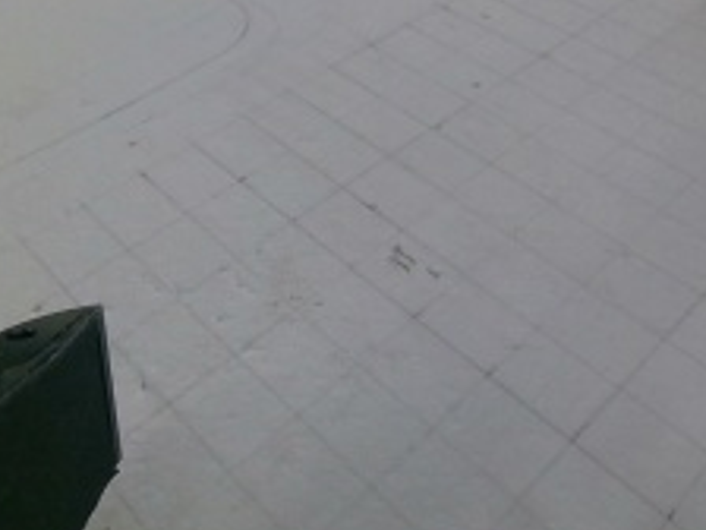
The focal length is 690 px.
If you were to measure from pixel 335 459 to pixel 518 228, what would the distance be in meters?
0.085

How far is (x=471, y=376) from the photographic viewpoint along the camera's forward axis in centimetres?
16.1

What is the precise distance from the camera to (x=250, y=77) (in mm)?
241

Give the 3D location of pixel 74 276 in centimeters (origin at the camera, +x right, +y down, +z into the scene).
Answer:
(-7.4, 0.3, 18.3)

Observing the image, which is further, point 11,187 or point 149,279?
point 11,187

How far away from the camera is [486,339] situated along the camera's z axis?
0.552ft

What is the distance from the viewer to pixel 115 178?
0.682 feet

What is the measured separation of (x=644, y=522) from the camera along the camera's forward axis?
0.138 meters

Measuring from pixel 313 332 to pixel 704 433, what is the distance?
0.308 feet

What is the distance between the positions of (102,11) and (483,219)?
17.5cm

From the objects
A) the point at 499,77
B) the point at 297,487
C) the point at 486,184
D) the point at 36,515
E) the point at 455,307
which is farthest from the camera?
the point at 499,77

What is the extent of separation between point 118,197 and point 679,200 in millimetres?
164

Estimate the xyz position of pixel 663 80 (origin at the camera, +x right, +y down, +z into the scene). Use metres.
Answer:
(0.108, -0.064, 0.238)

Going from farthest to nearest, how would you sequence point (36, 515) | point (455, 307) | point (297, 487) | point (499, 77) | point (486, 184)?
point (499, 77) → point (486, 184) → point (455, 307) → point (297, 487) → point (36, 515)

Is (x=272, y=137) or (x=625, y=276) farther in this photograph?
(x=272, y=137)

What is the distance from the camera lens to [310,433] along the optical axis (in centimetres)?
15.2

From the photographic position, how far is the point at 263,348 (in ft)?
0.549

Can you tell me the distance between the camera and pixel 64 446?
0.081m

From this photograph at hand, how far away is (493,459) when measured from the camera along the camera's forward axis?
0.484 feet

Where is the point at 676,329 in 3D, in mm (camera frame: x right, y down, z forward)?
(81, 16, 170)

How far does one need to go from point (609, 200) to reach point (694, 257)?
2.9cm

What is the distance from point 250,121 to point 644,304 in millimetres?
132
